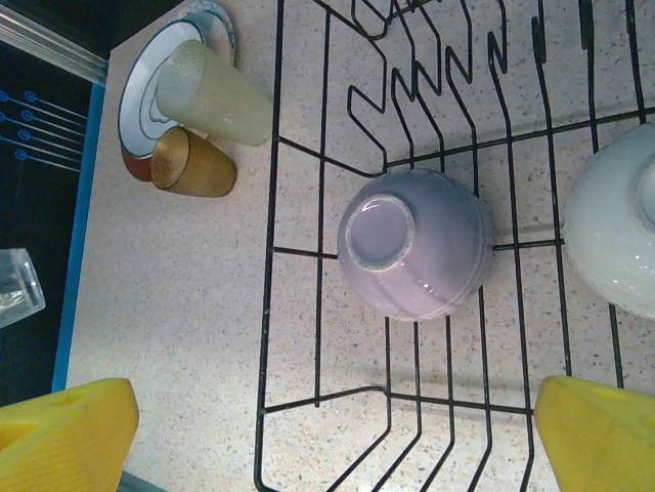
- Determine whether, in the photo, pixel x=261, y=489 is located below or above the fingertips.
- In the photo, pixel x=261, y=489 is below the fingertips.
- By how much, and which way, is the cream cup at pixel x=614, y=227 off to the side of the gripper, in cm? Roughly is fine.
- Measured left/right from the fingertips, the cream cup at pixel x=614, y=227 sits 14 centimetres right.
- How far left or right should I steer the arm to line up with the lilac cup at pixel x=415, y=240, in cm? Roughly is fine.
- The left/right displacement of the lilac cup at pixel x=415, y=240 relative to the tool tip is 5 centimetres right.
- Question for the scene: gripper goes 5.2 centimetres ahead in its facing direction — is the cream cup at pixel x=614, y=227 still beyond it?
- Yes.
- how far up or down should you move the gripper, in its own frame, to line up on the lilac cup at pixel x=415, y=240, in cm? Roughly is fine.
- For the arm to point straight at the lilac cup at pixel x=415, y=240, its up/down shift in the tool frame is 3 centimetres down.
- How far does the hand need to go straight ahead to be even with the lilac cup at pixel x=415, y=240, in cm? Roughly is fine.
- The remaining forward travel before the fingers are even with the lilac cup at pixel x=415, y=240 is 16 centimetres.
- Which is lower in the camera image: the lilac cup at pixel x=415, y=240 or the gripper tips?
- The gripper tips are lower in the camera image.
